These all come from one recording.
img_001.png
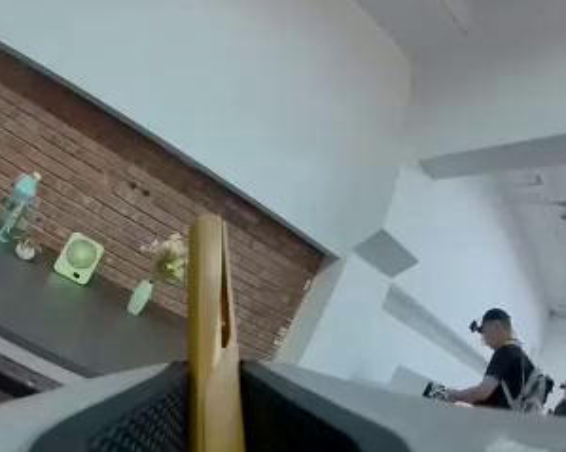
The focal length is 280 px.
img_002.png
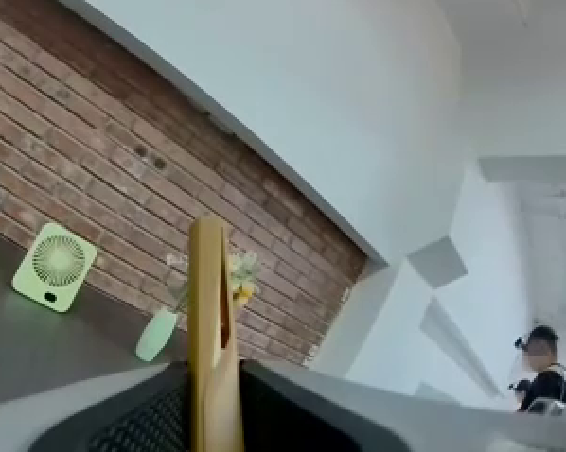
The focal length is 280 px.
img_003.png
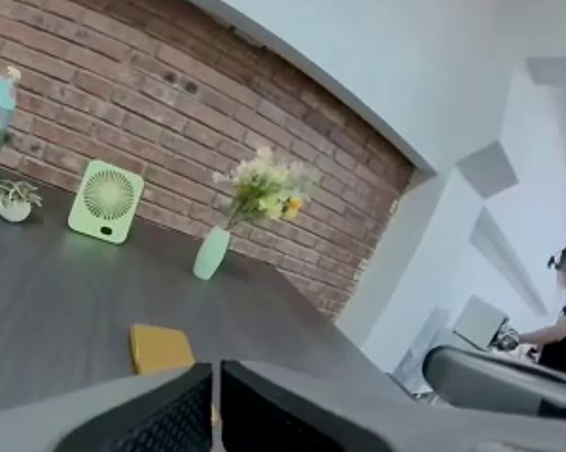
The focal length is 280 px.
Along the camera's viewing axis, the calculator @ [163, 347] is 0.32m out.
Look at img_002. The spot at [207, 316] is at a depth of 0.11m.
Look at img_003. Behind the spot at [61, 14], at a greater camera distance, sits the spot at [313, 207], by 0.61m.
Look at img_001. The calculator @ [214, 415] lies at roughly 0.09m from the camera.
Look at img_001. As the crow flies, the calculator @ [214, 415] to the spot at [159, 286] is 1.31m.
